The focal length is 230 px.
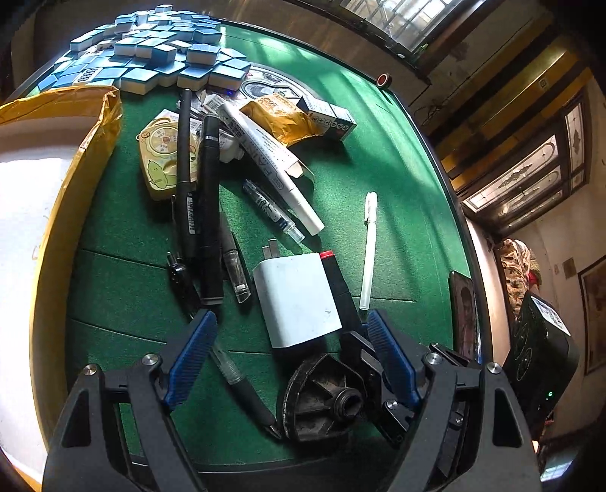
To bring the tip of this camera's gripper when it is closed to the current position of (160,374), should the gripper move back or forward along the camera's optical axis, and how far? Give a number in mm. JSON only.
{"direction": "back", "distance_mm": 65}

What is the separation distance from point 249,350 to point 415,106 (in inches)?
68.77

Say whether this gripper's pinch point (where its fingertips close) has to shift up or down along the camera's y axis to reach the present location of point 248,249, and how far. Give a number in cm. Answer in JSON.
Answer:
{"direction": "up", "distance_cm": 3.4}

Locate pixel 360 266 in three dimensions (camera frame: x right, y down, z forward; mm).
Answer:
(66, 17, 216)

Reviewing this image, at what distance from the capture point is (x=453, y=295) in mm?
268

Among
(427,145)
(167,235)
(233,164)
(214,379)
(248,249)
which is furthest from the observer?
(427,145)

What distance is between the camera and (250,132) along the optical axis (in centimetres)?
17.8

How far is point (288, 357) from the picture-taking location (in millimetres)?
153

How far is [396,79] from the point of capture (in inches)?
41.86

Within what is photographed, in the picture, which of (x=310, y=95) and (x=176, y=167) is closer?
(x=176, y=167)

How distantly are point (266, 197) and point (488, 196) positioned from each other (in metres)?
3.361

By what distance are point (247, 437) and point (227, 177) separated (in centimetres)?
20.4

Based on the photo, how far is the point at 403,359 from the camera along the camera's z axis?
0.074 meters

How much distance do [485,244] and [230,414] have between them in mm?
3871

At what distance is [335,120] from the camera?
0.254 meters

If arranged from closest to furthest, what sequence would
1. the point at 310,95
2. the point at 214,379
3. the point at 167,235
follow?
the point at 214,379 < the point at 167,235 < the point at 310,95

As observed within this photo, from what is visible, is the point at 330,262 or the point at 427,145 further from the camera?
the point at 427,145

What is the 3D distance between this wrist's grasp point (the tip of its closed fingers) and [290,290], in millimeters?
16

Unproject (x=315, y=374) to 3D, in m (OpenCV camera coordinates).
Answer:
(0.015, 0.080, 0.133)

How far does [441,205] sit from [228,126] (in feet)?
1.310

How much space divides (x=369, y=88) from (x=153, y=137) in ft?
1.958

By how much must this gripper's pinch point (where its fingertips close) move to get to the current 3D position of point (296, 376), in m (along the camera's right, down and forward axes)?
(0.003, 0.046, 0.001)

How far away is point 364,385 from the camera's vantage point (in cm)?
13.6

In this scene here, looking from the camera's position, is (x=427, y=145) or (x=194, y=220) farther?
(x=427, y=145)

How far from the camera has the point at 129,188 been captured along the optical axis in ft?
0.481

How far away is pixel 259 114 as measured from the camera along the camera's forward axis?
21.3 centimetres

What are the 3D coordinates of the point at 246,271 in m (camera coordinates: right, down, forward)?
(-0.032, 0.016, 0.166)
